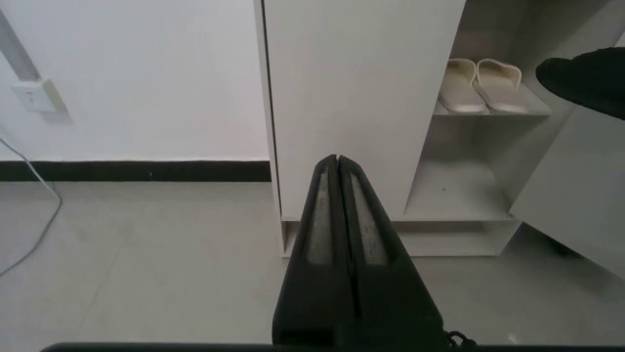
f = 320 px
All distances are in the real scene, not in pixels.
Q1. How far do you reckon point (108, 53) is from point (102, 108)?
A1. 13.6 centimetres

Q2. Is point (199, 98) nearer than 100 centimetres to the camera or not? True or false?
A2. true

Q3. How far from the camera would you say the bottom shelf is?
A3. 64.5 centimetres

